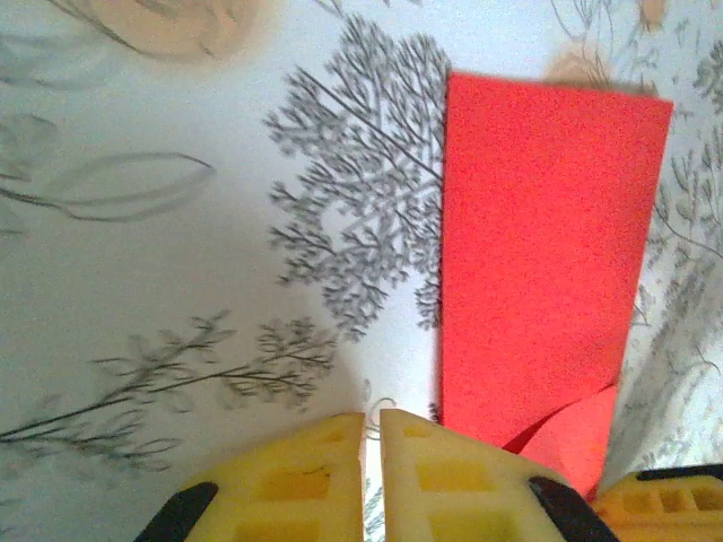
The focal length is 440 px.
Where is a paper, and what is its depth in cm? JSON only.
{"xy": [542, 248], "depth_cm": 12.2}
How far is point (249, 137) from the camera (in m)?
0.068
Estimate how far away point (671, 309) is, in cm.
19.7
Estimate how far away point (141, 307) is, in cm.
6.4
